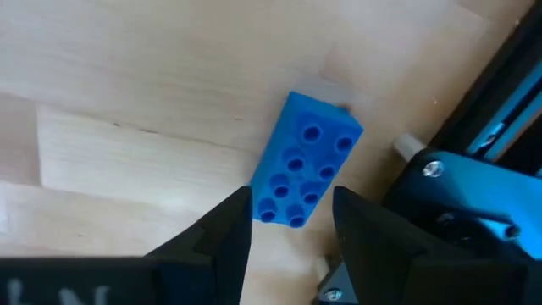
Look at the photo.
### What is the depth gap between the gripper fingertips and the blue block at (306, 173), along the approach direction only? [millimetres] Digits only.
19

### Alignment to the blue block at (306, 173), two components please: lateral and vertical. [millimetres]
right by 5, up by 2

